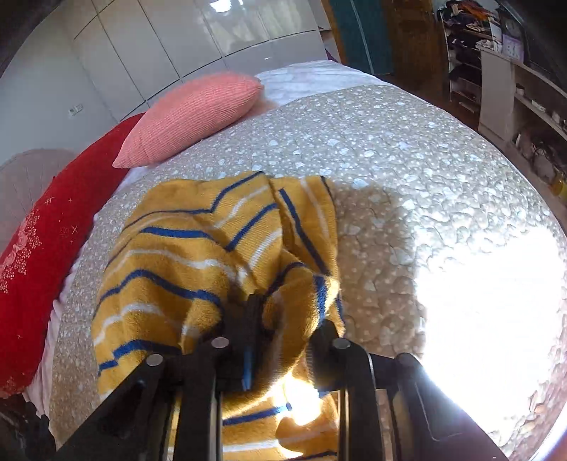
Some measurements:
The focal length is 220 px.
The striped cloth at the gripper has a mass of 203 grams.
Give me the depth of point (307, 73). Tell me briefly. Somewhere near 62.2 cm.
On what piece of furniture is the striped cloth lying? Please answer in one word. Bed
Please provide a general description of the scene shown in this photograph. A black gripper is positioned at a yellow cloth with blue and white stripes, which lies on a bed with a pale, mottled cover. A pink cushion and a red pillow rest towards the left side of the bed. Bright light falls on the right of the cover, and shelves holding assorted items stand in the background.
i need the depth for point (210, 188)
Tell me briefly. Around 21.4 cm.
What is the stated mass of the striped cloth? 203 grams
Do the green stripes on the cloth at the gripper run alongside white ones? The stripes are blue and white, not green.
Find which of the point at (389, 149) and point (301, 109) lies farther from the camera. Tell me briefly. It's point (301, 109).
